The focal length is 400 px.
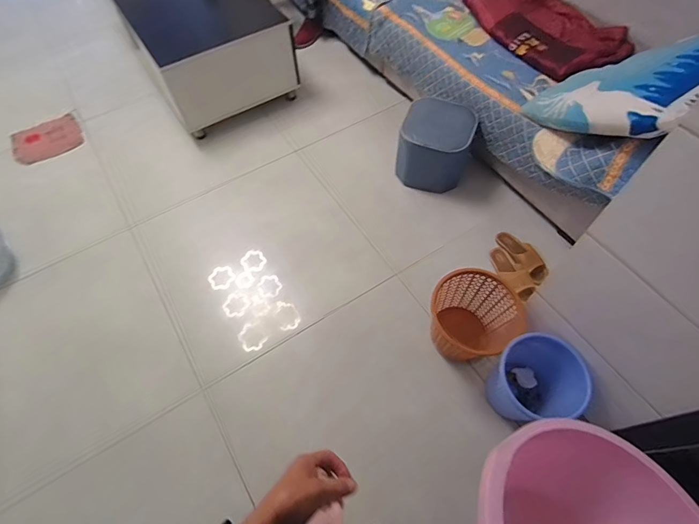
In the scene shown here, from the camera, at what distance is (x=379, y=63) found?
2.091 meters

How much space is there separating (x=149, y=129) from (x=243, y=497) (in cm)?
179.1

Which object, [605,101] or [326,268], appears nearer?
[605,101]

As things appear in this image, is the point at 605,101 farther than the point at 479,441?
No

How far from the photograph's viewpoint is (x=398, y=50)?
1882 mm

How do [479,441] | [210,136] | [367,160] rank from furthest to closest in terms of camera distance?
[210,136], [367,160], [479,441]

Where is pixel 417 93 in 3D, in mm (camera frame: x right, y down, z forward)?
(338, -841, 1983)

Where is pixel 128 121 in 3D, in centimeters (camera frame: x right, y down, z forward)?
(-113.5, -72.5, 204.2)

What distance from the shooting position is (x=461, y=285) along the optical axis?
129.8 cm

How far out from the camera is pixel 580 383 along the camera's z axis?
1.136 meters

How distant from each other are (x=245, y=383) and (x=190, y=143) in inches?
54.88

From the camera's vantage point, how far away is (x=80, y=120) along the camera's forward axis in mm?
2034

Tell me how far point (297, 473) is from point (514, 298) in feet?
3.218

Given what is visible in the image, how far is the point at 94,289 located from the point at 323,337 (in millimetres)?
828

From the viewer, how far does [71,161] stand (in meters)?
1.919

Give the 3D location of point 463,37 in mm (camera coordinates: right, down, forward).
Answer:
(505, -995, 1759)

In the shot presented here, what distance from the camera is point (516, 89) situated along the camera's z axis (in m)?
1.558

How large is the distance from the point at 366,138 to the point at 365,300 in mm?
754

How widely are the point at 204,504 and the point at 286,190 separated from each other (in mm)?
1356

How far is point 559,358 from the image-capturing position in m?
1.188

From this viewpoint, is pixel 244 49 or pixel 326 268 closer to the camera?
pixel 326 268

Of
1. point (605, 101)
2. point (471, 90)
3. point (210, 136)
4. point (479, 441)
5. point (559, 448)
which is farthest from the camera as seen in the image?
point (210, 136)

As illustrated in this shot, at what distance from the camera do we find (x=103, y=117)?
2045 millimetres
